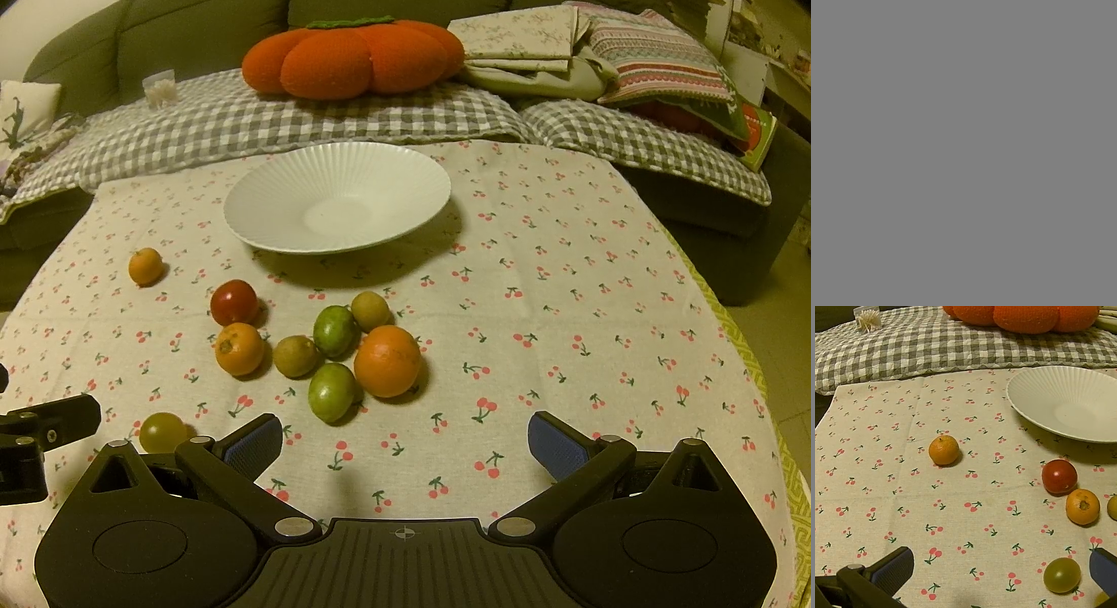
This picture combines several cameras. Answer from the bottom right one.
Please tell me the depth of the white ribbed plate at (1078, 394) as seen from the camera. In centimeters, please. It's 41 centimeters away.
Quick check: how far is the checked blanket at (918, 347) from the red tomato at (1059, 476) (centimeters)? The distance is about 39 centimeters.
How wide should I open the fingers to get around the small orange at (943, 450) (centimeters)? About 4 centimeters, judging by the image.
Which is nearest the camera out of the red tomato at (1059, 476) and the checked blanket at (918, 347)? The red tomato is nearer.
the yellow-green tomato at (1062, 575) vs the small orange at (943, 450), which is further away The more distant is the small orange.
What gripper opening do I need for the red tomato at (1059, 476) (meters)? Close to 0.04 meters.
